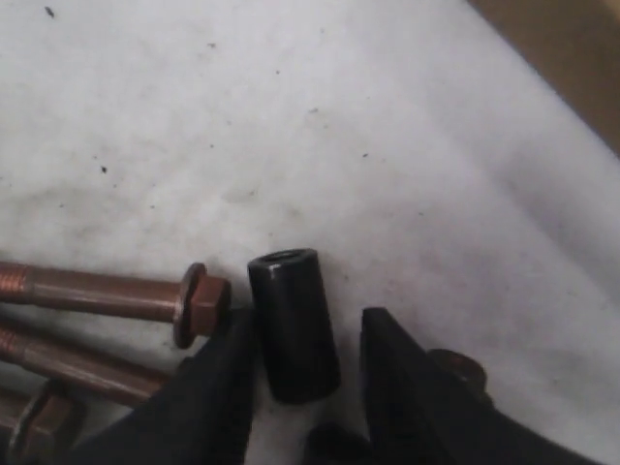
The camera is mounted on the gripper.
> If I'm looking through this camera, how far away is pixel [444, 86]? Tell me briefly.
Roughly 0.127 m from the viewpoint.
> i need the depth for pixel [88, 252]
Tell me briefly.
That's 0.123 m.
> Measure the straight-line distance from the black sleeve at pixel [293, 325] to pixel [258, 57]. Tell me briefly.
My estimate is 0.069 m.
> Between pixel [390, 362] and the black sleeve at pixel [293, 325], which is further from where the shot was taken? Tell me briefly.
The black sleeve at pixel [293, 325] is the farther one.
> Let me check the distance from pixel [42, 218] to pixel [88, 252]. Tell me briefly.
0.014 m or so.
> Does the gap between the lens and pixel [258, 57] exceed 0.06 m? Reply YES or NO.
YES
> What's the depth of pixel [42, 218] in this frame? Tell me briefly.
Maybe 0.122 m.
